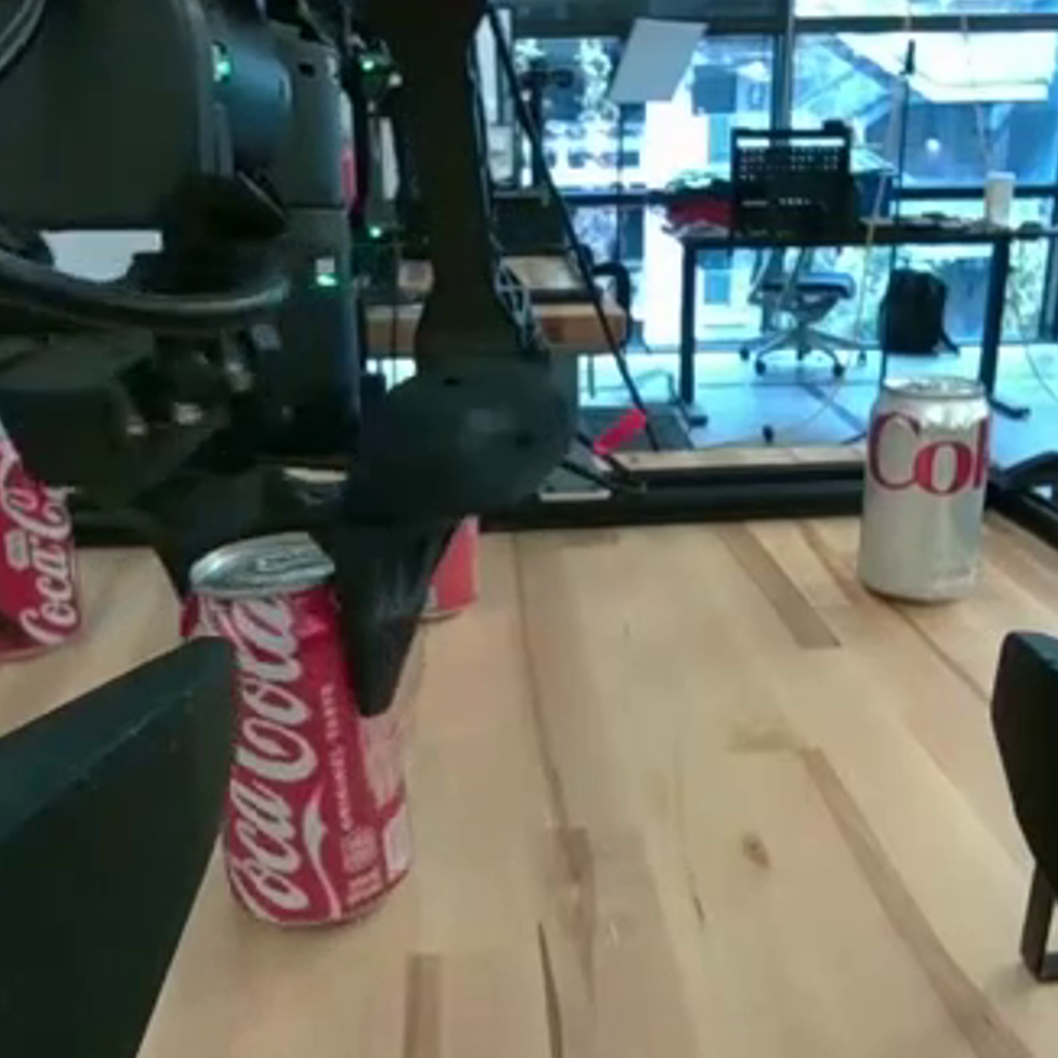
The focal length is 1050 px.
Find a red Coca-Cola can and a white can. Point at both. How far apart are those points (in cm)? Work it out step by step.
Red Coca-Cola can: at (4, 524), depth ≈ 58.5 cm
White can: at (926, 436), depth ≈ 59.3 cm
Gap in the image plane ≈ 52.2 cm
Depth gap = 59.3 - 58.5 = 0.8 cm
Distance = sqrt(gap in the image plane^2 + depth gap^2) = sqrt(52.2^2 + 0.8^2) = 52.2 cm
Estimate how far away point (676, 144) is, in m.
4.241
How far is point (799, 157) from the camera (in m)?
4.017
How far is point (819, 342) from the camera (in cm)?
432.6
